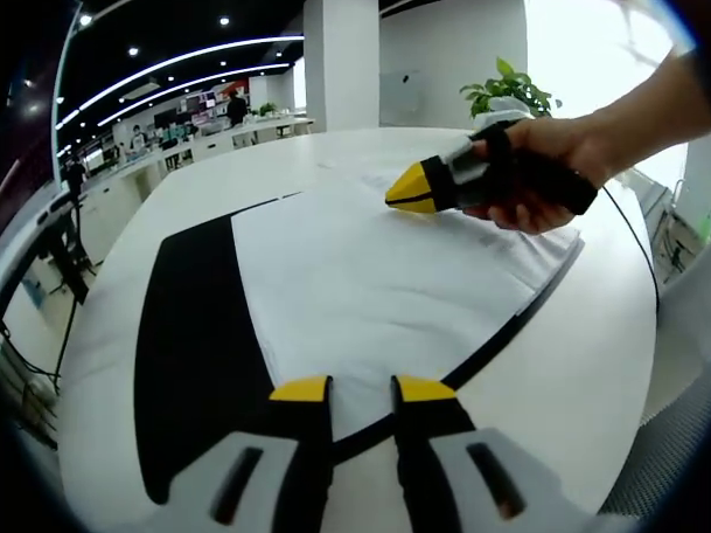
The 3D distance between point (376,111) and point (566,237) comes to 308.6 centimeters.
A straight line from point (343,85) to point (259,362) would be 299.3 centimeters long.
Looking through the camera, point (376,333) is about 14.6 centimeters away.
